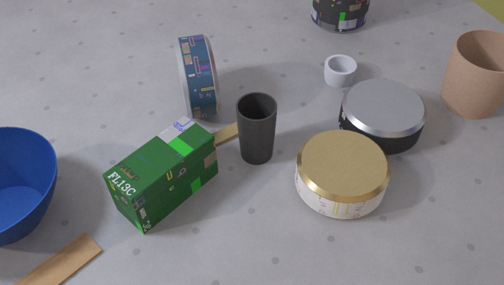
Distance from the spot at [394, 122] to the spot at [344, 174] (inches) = 3
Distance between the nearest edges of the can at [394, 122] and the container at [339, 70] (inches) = 1
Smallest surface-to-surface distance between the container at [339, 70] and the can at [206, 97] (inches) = 5
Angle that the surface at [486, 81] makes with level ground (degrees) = 88
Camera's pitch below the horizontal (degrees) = 49
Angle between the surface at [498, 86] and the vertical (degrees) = 3
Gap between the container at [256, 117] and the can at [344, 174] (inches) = 1
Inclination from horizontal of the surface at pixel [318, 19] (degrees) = 90
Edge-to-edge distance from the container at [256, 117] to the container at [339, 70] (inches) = 4
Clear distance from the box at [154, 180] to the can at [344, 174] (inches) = 3
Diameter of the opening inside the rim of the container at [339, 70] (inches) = 1
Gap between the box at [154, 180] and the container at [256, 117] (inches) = 1
